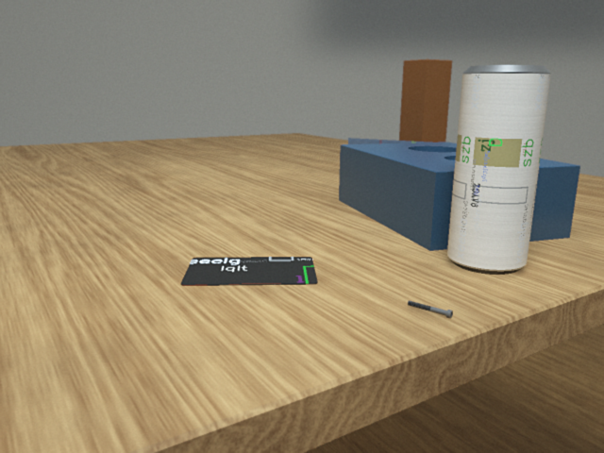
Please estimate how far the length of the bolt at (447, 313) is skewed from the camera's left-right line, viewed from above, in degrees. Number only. 38
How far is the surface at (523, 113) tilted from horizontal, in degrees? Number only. 90
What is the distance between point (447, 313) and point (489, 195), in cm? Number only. 9
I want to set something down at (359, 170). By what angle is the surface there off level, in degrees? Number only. 90
